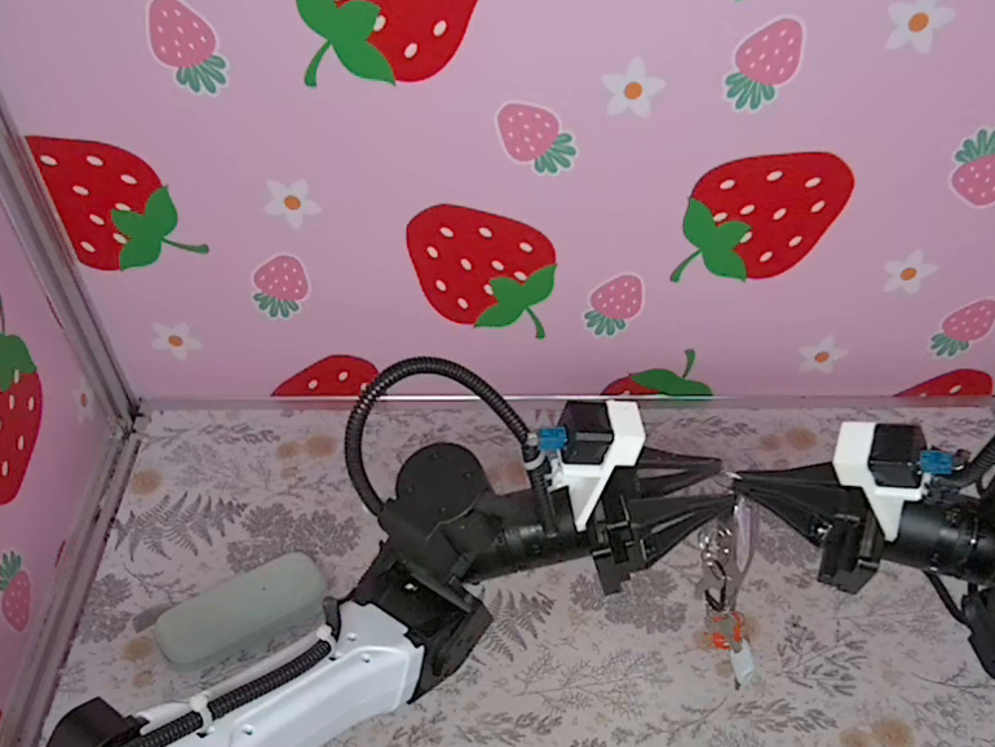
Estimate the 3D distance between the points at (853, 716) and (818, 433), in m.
0.397
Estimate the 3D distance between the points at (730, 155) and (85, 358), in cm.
81.4
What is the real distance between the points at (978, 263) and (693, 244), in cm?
34.0
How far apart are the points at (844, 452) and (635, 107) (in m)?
0.556
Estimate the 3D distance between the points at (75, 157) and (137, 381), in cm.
32.0
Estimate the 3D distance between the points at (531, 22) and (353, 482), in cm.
57.4
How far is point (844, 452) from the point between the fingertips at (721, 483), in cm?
10.8
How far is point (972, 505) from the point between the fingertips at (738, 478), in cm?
15.2
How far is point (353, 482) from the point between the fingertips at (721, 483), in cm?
25.8
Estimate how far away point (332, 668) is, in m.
0.557
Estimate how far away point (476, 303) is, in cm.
117.2
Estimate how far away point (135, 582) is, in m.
1.068
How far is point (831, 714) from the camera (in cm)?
96.7
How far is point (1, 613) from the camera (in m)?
1.008
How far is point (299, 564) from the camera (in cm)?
104.7
